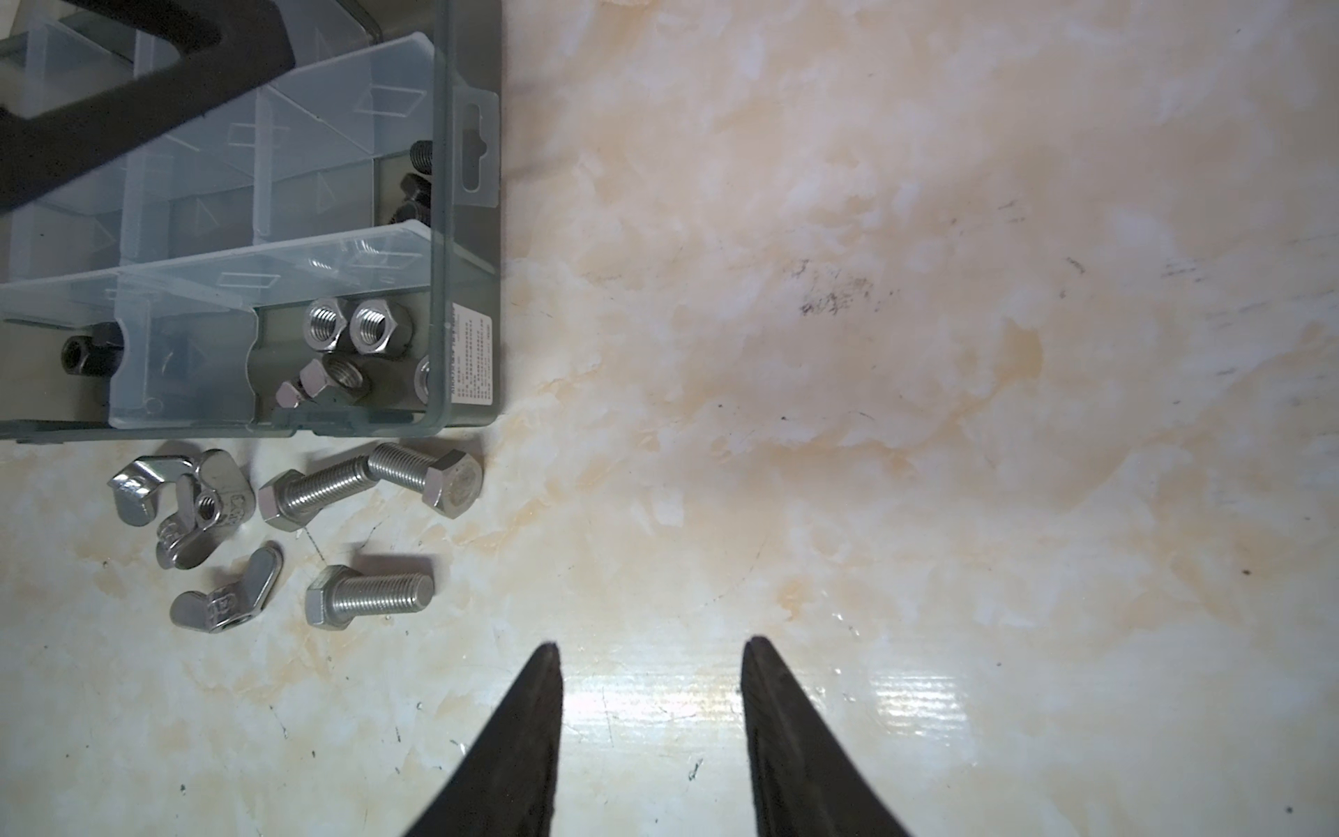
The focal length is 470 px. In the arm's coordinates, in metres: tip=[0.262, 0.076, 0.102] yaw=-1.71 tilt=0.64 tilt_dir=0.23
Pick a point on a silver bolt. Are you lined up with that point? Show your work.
Silver bolt: pixel (346, 594)
Spot straight below the gripper: (721, 576)
Gap right in the image ≈ -0.165 m
Gap up in the image ≈ -0.013 m
Image right, in the arm's axes = (cos(yaw), sin(yaw)) = (cos(-1.71), sin(-1.71)) = (-0.139, -0.990)
Image up, in the arm's axes = (-sin(yaw), cos(yaw)) = (0.990, -0.139)
Move = gap right × image right + gap up × image up = -0.165 × (-0.139, -0.990) + (-0.013) × (0.990, -0.139) = (0.010, 0.165) m
New position = tip + move = (0.262, 0.076) + (0.010, 0.165) = (0.272, 0.241) m
Length of the move = √(0.010² + 0.165²) = 0.165 m
Lined up (within 0.02 m)? 0.165 ≥ 0.02, so no
